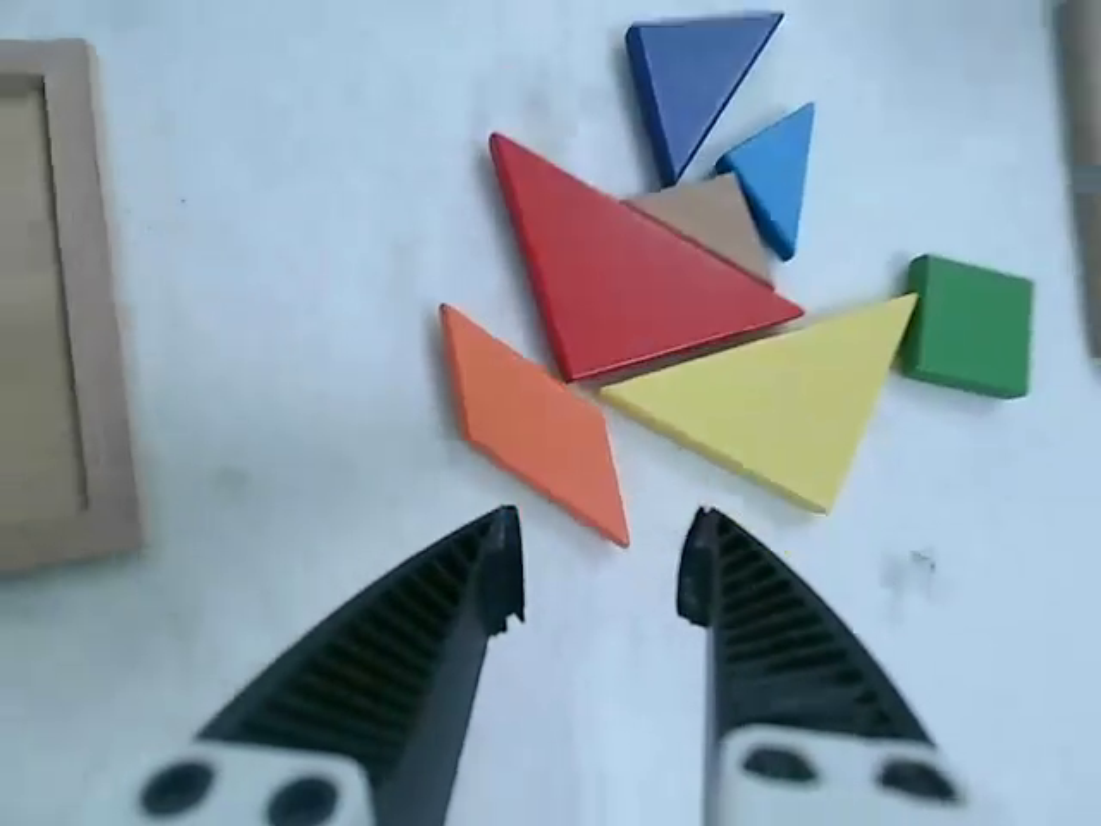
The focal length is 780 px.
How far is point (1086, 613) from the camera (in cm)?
24.3
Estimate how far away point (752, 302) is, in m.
0.227
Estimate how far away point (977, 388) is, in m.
0.244
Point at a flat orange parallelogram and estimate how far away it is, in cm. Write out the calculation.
Location: (530, 419)
Endpoints: (503, 469), (562, 385)
Apparent size = √((562 - 503)² + (469 - 385)²) = 103 px
True size ≈ 2.8 cm
Depth = focal length · true size / apparent size = 780 · 2.8 / 103 = 21.2 cm
